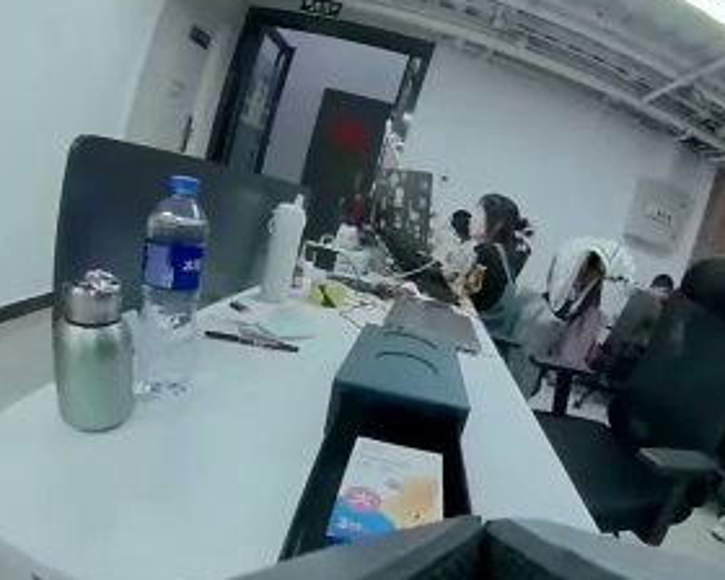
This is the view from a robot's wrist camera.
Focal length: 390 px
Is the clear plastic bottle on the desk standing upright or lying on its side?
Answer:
The clear plastic bottle is standing upright.
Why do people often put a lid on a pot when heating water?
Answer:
A lid keeps heat in, so the water boils sooner.
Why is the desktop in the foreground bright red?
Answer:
The desktop in the foreground is actually white, not red.
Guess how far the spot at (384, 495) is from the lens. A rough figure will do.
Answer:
0.3 m
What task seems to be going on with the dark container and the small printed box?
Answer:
Putting the box in or taking it out
